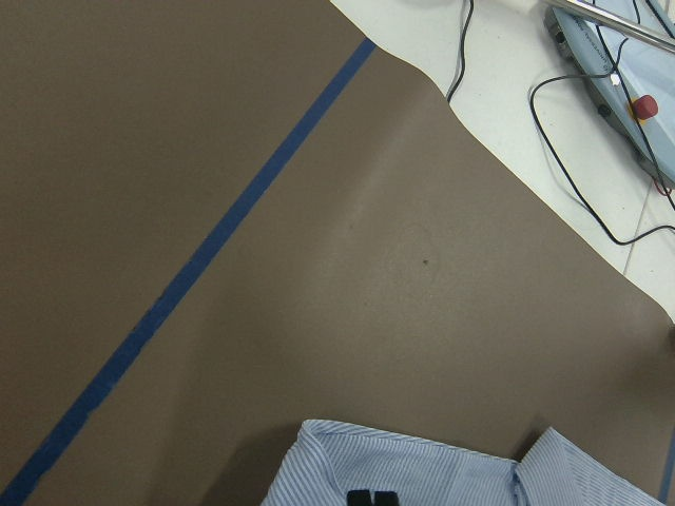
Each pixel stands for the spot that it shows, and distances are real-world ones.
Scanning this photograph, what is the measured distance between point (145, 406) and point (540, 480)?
26.0 cm

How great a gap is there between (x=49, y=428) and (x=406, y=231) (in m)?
0.231

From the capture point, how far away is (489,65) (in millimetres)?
567

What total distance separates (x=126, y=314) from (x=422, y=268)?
187 mm

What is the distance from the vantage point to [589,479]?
35.5 centimetres

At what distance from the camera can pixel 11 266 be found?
0.757ft

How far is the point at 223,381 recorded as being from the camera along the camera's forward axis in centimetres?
26.1

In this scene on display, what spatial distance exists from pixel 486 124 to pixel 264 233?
35.4 cm

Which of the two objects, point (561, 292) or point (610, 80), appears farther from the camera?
point (610, 80)

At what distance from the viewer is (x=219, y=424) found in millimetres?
255

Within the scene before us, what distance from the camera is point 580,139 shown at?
610 mm

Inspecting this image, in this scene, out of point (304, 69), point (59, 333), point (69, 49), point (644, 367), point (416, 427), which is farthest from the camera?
point (644, 367)

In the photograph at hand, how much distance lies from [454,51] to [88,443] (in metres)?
0.512

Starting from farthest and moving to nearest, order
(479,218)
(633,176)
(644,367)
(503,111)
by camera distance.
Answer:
(633,176) → (503,111) → (644,367) → (479,218)

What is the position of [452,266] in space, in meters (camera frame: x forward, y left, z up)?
(0.345, -0.081, -0.007)

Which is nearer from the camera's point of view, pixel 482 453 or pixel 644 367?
pixel 482 453

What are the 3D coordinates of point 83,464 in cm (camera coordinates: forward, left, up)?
(22.6, 11.7, -9.6)

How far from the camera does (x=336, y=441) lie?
0.280m

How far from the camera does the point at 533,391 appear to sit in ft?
1.155

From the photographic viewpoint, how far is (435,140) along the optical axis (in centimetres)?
36.4

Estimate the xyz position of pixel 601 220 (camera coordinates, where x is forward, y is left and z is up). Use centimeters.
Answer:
(59.4, -32.0, 4.3)

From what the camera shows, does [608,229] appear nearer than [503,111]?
No

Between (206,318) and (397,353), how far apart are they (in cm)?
12.1
